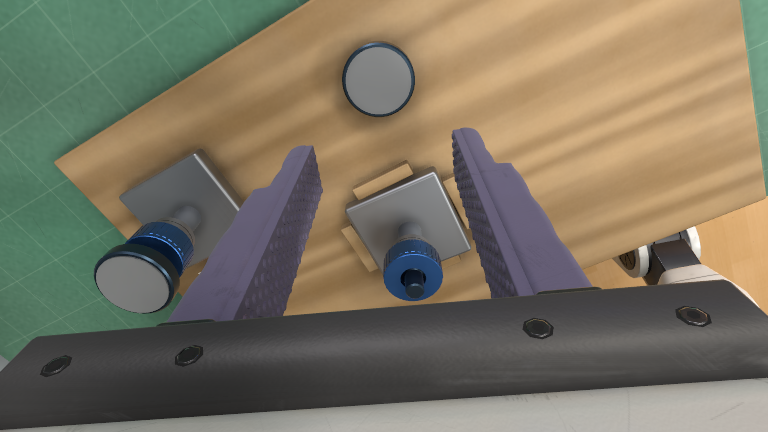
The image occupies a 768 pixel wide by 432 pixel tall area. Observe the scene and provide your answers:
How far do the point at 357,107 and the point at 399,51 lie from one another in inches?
1.71

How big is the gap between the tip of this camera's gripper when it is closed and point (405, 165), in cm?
11.1

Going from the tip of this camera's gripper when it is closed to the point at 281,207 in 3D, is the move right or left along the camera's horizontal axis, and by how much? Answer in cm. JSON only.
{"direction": "left", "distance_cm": 3.5}

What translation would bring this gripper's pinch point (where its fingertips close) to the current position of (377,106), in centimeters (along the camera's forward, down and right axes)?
(7.7, -4.5, -0.5)

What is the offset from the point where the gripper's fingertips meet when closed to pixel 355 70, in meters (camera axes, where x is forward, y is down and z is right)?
(0.066, -0.064, -0.018)

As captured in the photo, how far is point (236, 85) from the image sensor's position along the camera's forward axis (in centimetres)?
29.8

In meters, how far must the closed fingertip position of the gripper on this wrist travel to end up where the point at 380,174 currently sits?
0.117

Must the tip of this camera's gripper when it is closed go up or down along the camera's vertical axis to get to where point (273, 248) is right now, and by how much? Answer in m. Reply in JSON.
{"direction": "down", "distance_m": 0.035}

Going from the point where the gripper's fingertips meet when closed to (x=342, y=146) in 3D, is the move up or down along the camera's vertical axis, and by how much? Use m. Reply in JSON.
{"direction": "up", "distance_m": 0.024}

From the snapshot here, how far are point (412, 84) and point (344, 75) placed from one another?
43 mm

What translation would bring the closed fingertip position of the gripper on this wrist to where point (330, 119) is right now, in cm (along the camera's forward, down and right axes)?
(10.2, -4.2, -3.8)

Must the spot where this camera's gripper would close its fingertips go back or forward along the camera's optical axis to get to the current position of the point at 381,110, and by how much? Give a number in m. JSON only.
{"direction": "forward", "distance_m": 0.078}

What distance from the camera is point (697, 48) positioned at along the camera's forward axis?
0.283 meters

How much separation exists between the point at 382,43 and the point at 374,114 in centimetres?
4.4

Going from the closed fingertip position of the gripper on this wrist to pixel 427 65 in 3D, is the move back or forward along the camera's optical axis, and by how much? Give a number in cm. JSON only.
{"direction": "forward", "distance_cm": 8.3}

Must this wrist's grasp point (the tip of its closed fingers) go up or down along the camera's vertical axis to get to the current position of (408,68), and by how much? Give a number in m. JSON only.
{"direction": "up", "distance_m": 0.065}

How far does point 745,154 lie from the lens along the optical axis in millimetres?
318

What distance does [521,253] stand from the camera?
0.107 meters

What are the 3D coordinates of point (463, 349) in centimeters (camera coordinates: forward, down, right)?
(6.9, 2.1, 1.2)

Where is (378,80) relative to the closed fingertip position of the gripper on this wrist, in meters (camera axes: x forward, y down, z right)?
(0.069, -0.059, -0.004)
